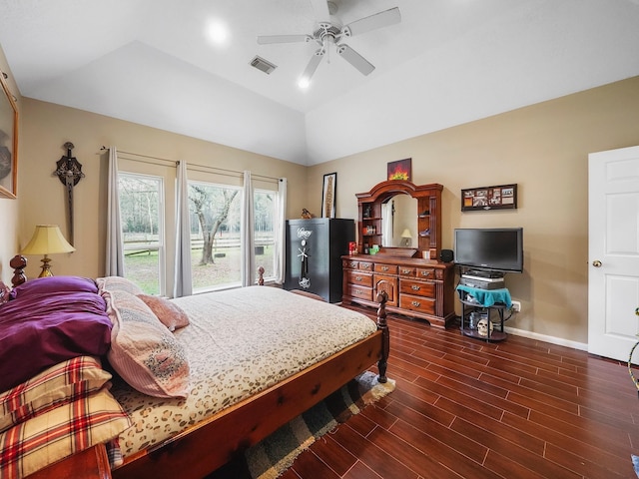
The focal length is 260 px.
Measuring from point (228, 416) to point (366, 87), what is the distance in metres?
3.94

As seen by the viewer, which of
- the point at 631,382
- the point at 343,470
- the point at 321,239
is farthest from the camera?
the point at 321,239

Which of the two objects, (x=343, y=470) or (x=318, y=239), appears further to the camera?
(x=318, y=239)

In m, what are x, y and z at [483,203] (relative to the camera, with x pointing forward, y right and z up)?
(3.38, 2.16, 0.48)

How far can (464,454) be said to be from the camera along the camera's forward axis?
1.52 meters

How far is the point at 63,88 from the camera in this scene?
281 cm

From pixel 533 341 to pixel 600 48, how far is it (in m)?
3.06

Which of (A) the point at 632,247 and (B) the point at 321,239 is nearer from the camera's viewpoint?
(A) the point at 632,247

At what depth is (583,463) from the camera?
56.9 inches

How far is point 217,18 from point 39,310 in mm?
2695

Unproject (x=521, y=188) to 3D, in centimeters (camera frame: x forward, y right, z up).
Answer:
(313, 246, 63)

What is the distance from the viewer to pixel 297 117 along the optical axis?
4.46 meters

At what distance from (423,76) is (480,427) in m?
3.58

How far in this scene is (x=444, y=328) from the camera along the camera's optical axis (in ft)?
11.1

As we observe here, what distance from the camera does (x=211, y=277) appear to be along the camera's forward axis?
172 inches

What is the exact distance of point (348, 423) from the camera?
177cm

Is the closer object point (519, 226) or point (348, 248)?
point (519, 226)

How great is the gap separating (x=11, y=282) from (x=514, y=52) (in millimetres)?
5311

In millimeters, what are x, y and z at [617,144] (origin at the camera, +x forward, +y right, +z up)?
(2582, 2995, 958)

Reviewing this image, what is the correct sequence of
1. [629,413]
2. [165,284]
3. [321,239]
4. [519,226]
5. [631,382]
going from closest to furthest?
[629,413] < [631,382] < [519,226] < [165,284] < [321,239]

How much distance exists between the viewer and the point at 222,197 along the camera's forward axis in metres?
4.43

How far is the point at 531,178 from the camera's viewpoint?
120 inches

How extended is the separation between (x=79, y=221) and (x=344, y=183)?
398cm
